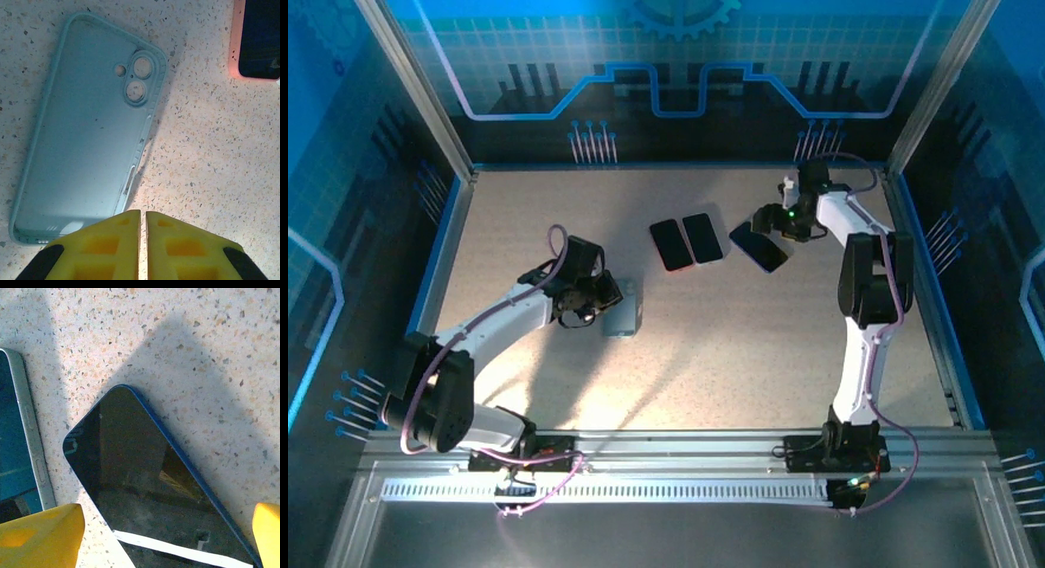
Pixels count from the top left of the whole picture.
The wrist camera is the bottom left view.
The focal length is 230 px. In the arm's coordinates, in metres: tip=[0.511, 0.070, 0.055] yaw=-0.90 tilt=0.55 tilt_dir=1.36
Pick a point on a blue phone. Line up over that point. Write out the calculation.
Blue phone: at (146, 480)
Where the gripper would land: (190, 490)
Error right in the picture: about -0.027 m
Error up in the picture: about 0.003 m
Picture right, in the arm's axes = (cos(yaw), sin(yaw)) = (cos(-0.90), sin(-0.90)) = (0.622, -0.783)
Picture up, in the arm's axes = (-sin(yaw), cos(yaw)) = (0.783, 0.622)
Move = error right * picture right + error up * picture up = -0.027 * (0.622, -0.783) + 0.003 * (0.783, 0.622) = (-0.014, 0.023) m
Target = tip + move = (0.511, 0.070) + (-0.014, 0.023) = (0.497, 0.093) m
Distance to move = sqrt((-0.014)^2 + 0.023^2) = 0.027 m
Lined up already (within 0.02 m)? 0.027 >= 0.02, so no
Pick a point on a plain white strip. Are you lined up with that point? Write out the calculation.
Plain white strip: at (170, 549)
Where the gripper would land: (190, 490)
Error right in the picture: about -0.014 m
Error up in the picture: about -0.036 m
Picture right, in the arm's axes = (cos(yaw), sin(yaw)) = (cos(-0.90), sin(-0.90)) = (0.622, -0.783)
Picture up, in the arm's axes = (-sin(yaw), cos(yaw)) = (0.783, 0.622)
Move = error right * picture right + error up * picture up = -0.014 * (0.622, -0.783) + (-0.036) * (0.783, 0.622) = (-0.037, -0.011) m
Target = tip + move = (0.511, 0.070) + (-0.037, -0.011) = (0.474, 0.059) m
Distance to move = sqrt((-0.037)^2 + (-0.011)^2) = 0.039 m
Lined up (within 0.02 m)? 0.039 >= 0.02, so no
